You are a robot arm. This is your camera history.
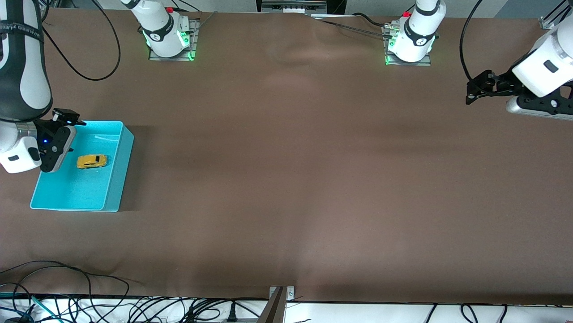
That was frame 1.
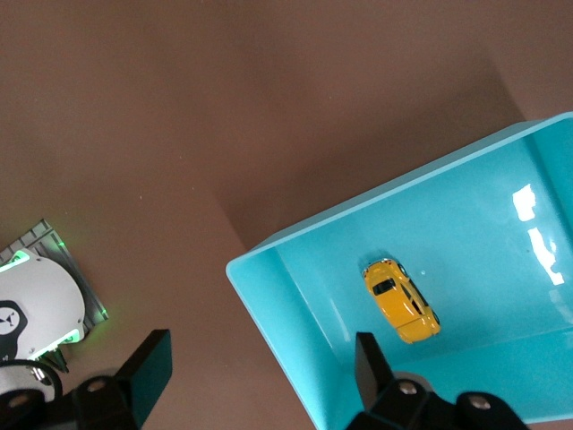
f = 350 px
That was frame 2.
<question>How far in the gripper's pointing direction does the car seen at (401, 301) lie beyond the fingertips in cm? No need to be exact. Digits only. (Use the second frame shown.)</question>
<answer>20</answer>
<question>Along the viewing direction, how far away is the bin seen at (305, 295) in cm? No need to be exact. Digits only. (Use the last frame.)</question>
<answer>45</answer>
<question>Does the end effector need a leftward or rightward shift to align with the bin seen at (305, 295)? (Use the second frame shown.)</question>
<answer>right</answer>
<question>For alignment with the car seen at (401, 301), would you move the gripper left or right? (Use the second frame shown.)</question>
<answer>right</answer>
